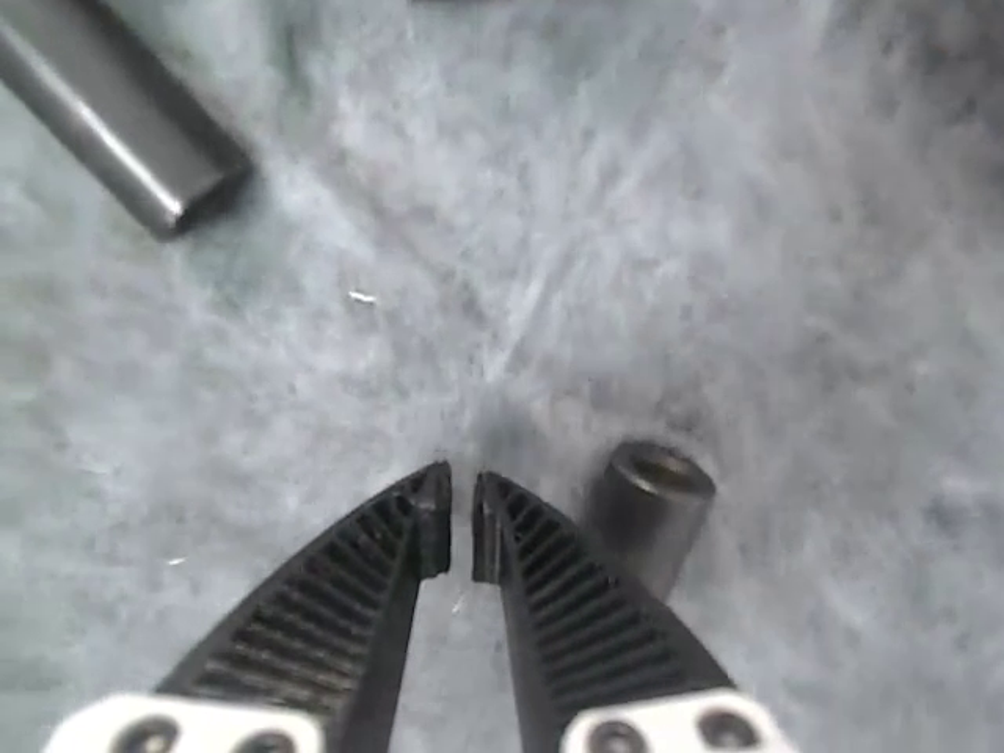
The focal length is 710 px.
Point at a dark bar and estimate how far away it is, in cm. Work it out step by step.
Location: (118, 110)
Edges: (67, 149), (158, 61)
Size in the image = √((158 − 67)² + (149 − 61)²) = 127 px
Real size ≈ 1.8 cm
Distance = focal length × real size / size in the image = 710 × 1.8 / 127 = 10.1 cm
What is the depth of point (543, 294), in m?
0.115
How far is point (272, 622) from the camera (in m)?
0.089
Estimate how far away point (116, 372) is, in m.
0.118
